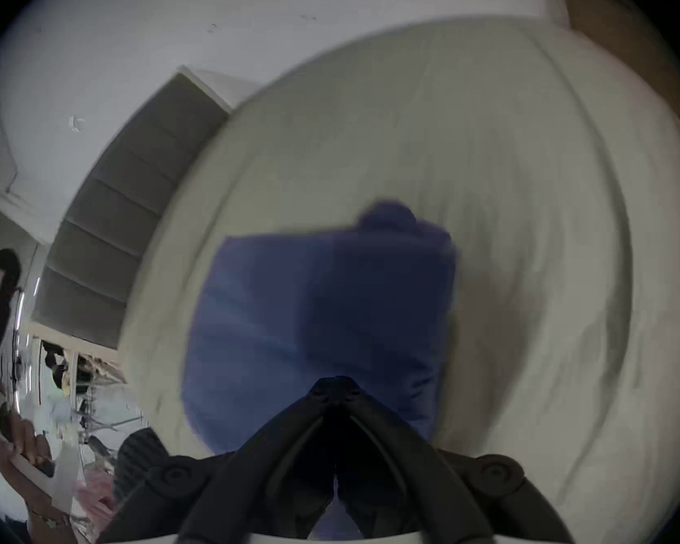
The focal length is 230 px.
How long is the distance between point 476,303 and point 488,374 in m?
0.035

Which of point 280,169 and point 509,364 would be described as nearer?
point 509,364

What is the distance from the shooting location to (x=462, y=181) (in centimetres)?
13.2

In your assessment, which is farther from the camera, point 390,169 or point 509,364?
point 390,169

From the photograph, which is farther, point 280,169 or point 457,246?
point 280,169

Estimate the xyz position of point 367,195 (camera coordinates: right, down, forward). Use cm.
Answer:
(2.1, -5.7, 16.5)

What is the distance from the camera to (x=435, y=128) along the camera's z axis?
0.160 m

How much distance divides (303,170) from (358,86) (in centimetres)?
16.6

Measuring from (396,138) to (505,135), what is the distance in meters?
0.091

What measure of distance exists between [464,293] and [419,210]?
0.060 meters

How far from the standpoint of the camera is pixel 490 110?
0.460 feet

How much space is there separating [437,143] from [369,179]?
0.062 m

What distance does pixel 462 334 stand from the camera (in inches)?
3.97

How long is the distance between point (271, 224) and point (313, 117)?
0.175m

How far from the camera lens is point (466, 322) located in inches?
4.01

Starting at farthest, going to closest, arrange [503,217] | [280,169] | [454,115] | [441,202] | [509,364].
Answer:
[280,169]
[454,115]
[441,202]
[503,217]
[509,364]

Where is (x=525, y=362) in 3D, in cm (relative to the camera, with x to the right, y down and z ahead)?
(8.7, 4.0, 8.0)

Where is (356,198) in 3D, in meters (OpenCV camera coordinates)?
(0.012, -0.055, 0.169)

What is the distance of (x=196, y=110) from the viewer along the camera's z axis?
0.717 m

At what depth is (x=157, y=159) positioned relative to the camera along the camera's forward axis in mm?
615

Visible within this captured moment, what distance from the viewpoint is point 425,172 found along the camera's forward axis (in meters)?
0.148

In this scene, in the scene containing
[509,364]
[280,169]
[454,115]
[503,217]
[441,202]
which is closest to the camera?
[509,364]

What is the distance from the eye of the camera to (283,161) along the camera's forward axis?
0.248 metres
